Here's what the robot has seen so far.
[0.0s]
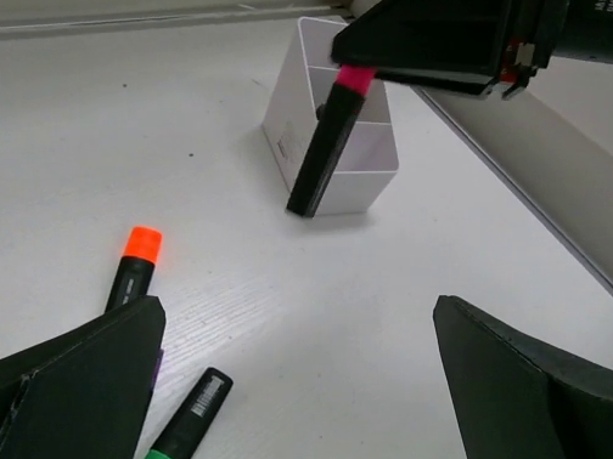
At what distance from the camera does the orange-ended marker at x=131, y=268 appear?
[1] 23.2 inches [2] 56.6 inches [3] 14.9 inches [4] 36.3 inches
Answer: [3] 14.9 inches
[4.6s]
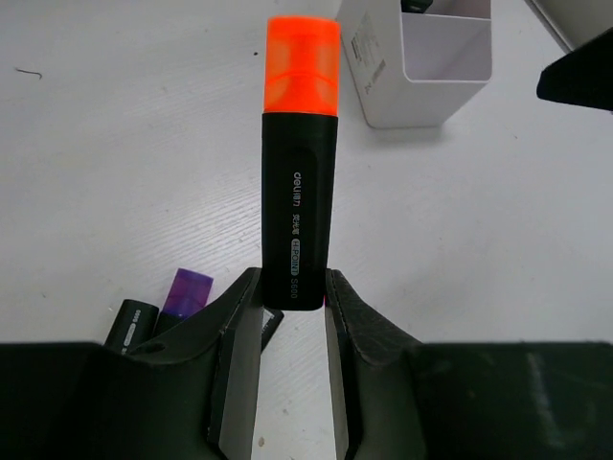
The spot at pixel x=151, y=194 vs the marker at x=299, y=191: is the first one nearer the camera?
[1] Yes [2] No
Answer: [2] No
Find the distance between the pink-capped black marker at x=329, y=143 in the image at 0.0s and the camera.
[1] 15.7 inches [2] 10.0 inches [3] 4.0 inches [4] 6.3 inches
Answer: [2] 10.0 inches
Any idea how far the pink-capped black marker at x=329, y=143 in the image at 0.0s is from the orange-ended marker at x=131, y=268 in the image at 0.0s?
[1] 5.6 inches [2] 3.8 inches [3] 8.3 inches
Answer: [3] 8.3 inches
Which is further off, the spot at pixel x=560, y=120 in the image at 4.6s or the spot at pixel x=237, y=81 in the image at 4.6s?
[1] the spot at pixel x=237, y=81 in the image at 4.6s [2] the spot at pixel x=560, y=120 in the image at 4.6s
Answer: [2] the spot at pixel x=560, y=120 in the image at 4.6s
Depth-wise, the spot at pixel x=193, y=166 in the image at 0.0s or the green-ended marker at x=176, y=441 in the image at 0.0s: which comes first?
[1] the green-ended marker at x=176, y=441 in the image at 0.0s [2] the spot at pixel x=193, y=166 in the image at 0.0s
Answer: [1] the green-ended marker at x=176, y=441 in the image at 0.0s
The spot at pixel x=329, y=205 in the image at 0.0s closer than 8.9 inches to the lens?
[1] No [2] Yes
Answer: [1] No
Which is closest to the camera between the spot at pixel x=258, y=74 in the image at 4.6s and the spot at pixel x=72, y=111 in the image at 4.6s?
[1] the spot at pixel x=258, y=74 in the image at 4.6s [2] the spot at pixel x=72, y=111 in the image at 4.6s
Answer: [2] the spot at pixel x=72, y=111 in the image at 4.6s
